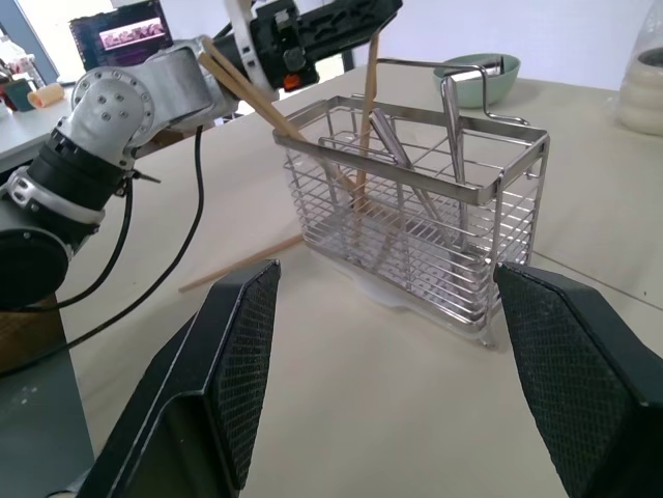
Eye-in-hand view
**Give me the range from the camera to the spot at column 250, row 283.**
approximately 3.2 inches

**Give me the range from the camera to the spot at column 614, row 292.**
approximately 12.5 inches

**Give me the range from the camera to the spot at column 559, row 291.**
approximately 3.0 inches

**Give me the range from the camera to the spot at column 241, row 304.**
approximately 2.9 inches

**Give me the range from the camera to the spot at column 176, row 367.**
approximately 2.4 inches

